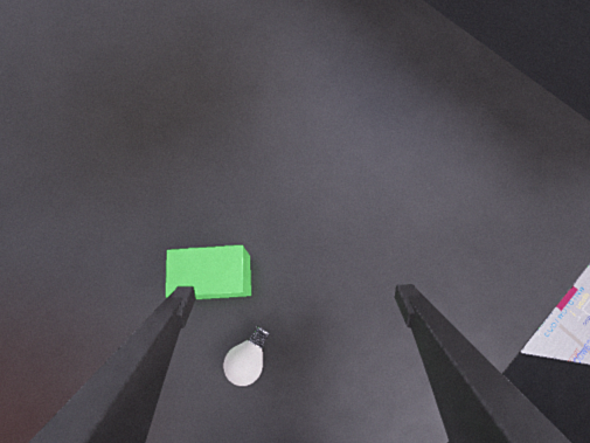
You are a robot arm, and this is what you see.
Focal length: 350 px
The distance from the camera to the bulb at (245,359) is 0.277 m.
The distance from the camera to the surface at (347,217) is 0.339 m.
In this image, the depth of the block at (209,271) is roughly 0.271 m.
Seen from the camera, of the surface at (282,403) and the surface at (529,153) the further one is the surface at (529,153).
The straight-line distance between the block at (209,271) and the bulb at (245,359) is 0.076 m.
